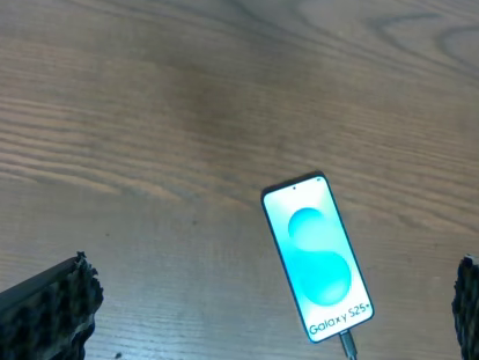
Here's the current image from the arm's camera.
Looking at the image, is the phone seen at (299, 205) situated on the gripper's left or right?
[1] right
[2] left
1
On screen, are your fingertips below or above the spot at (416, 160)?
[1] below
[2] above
1
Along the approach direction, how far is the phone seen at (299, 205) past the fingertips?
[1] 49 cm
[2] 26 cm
2
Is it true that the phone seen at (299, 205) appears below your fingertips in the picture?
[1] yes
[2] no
2
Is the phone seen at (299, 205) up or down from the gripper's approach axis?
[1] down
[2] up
1
